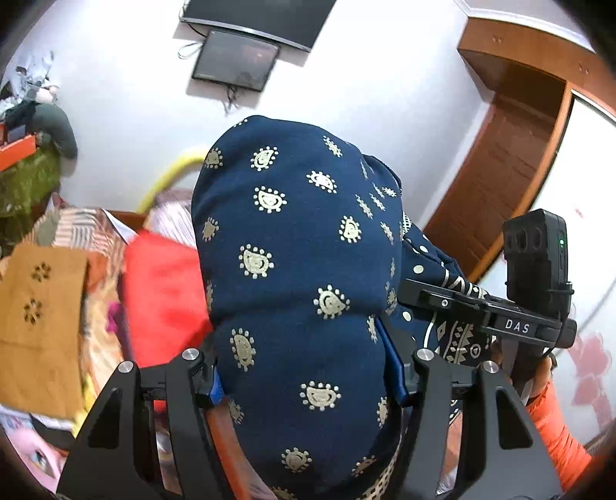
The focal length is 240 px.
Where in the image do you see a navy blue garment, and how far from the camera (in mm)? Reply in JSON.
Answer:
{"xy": [292, 246], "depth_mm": 83}

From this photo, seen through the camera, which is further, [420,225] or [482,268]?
[420,225]

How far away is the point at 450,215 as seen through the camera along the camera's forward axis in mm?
1958

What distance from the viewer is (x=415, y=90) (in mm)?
1312

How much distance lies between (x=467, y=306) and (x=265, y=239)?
0.149 m

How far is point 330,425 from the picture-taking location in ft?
0.215

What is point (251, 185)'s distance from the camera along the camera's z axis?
0.295 ft

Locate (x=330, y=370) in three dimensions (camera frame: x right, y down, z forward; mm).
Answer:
(7, 42, 72)

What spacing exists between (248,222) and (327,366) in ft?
0.193

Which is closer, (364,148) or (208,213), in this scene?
(208,213)

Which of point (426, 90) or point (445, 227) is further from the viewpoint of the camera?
point (445, 227)

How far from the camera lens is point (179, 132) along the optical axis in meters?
1.043

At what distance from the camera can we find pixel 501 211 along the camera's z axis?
146.8 centimetres

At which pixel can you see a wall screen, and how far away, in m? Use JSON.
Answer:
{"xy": [235, 58], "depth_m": 0.832}

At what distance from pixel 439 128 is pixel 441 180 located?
23.14 inches

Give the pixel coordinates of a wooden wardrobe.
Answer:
(512, 134)

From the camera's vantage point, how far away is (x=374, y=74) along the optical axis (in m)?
1.168

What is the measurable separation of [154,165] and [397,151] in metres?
1.700

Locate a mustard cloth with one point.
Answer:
(38, 307)

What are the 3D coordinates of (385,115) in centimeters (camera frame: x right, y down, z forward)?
(53.2, -92.3, 140.2)

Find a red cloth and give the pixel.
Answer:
(161,292)

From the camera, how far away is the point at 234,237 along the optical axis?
8.5cm
